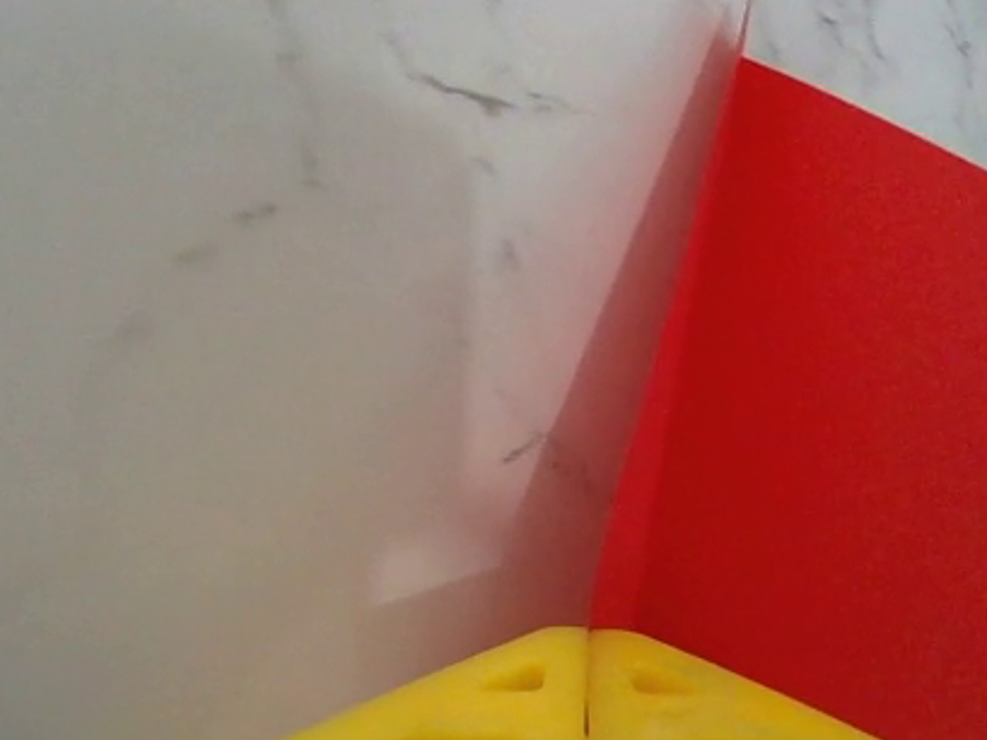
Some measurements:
Input: What's the left-right separation from the fingertips to the red paper at (944, 492) (cm)? Leave out the unit. Use signs: + is right.
Output: 4.5
Input: Teleop check — nudging the hand 1 cm forward, would it still be short of the red paper at (944, 492)? Write 1 for yes and 0 for no.
Output: 1
